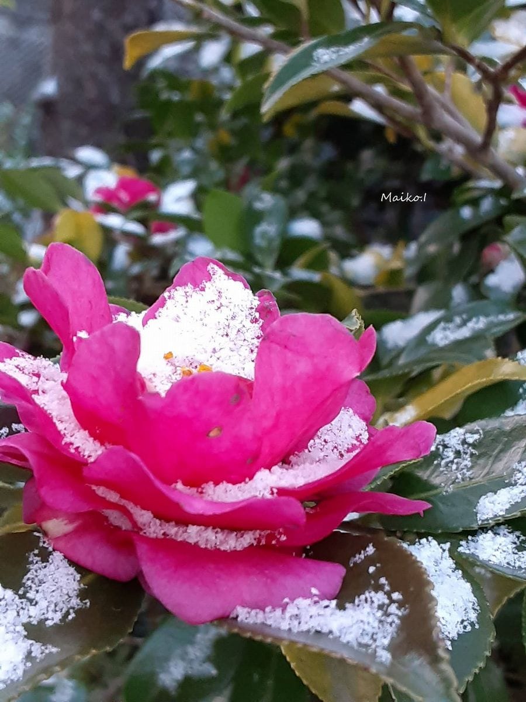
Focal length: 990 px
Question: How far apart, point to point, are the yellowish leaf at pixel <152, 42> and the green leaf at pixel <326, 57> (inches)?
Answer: 4.9 inches

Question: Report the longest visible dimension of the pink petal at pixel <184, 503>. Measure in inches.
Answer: 1.7 inches

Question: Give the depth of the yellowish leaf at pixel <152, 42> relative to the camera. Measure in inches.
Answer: 14.3 inches

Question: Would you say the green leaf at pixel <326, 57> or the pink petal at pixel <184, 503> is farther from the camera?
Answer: the green leaf

